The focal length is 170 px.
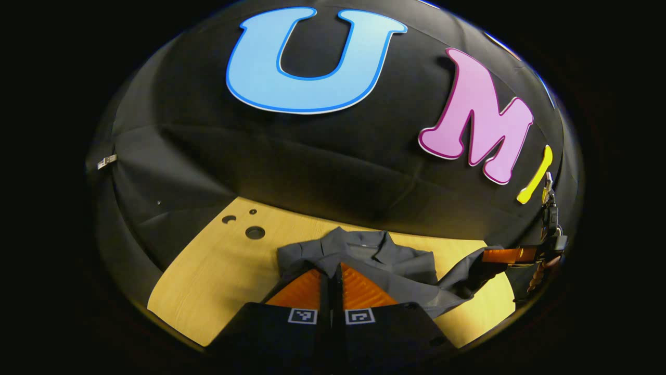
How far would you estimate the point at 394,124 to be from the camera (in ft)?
0.84

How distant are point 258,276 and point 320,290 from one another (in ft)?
0.89

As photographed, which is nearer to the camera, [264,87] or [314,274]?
[314,274]

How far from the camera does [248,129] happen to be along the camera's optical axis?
282mm

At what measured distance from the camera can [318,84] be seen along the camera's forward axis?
217mm

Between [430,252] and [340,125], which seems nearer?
[340,125]

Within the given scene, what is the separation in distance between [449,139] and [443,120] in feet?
0.15

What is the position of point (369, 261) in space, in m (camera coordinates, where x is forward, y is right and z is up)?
(0.391, 0.095, -0.204)

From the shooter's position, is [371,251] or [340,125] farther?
[371,251]

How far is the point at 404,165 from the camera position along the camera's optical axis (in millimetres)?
313

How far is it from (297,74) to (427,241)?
0.65 meters

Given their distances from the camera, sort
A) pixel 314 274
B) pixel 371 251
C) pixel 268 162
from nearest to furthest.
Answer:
pixel 314 274 < pixel 268 162 < pixel 371 251

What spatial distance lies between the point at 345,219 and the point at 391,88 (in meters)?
0.39

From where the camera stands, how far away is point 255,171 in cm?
37.0

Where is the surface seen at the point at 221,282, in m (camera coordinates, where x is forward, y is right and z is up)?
(0.238, -0.231, -0.212)

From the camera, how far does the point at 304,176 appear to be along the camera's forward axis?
365 mm

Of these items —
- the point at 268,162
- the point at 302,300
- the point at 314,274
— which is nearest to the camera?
the point at 302,300

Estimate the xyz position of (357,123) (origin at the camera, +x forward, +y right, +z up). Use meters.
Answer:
(0.263, 0.043, 0.134)

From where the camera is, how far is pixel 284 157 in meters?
0.33

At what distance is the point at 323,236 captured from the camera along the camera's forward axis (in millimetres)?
442

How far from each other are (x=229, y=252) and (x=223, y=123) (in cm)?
33.0

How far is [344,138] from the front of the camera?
28.5 cm

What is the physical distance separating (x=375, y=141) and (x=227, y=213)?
46.4 cm
